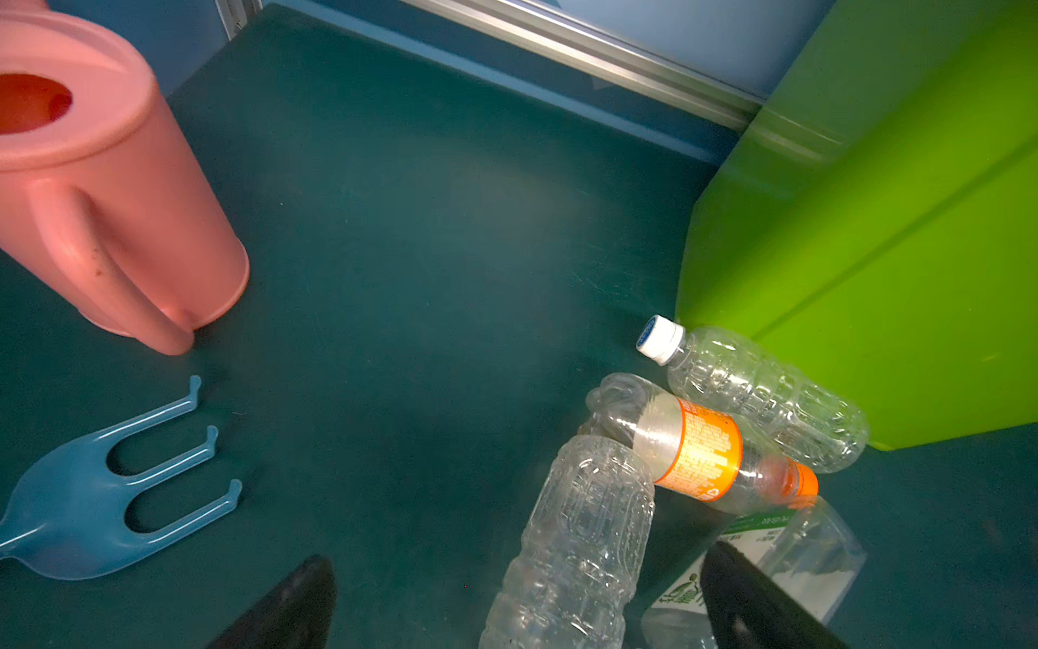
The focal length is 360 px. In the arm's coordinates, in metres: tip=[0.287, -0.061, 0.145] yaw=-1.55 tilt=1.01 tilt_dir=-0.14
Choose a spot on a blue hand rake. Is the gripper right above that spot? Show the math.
Blue hand rake: pixel (112, 495)
Where the gripper would land: (447, 575)
Offset right in the picture ≈ -0.173 m
Offset up in the picture ≈ 0.034 m
Picture right, in the arm's axes = (cos(yaw), sin(yaw)) = (cos(-1.55), sin(-1.55)) = (0.021, -1.000)
Picture up, in the arm's axes = (-sin(yaw), cos(yaw)) = (1.000, 0.021)
Move = offset right · picture right + offset up · picture up = -0.173 · (0.021, -1.000) + 0.034 · (1.000, 0.021) = (0.030, 0.174) m
Target = tip + move = (0.287, -0.061) + (0.030, 0.174) = (0.317, 0.113) m
Length of the move = √(0.030² + 0.174²) = 0.177 m
Lined up (within 0.02 m)? 0.177 ≥ 0.02, so no
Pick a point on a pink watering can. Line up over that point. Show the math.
Pink watering can: pixel (101, 186)
Where the gripper would land: (447, 575)
Offset right in the picture ≈ -0.166 m
Offset up in the picture ≈ 0.132 m
Picture right, in the arm's axes = (cos(yaw), sin(yaw)) = (cos(-1.55), sin(-1.55)) = (0.021, -1.000)
Picture up, in the arm's axes = (-sin(yaw), cos(yaw)) = (1.000, 0.021)
Move = offset right · picture right + offset up · picture up = -0.166 · (0.021, -1.000) + 0.132 · (1.000, 0.021) = (0.129, 0.169) m
Target = tip + move = (0.287, -0.061) + (0.129, 0.169) = (0.416, 0.108) m
Length of the move = √(0.129² + 0.169²) = 0.213 m
Lined up already (within 0.02 m)? 0.213 ≥ 0.02, so no
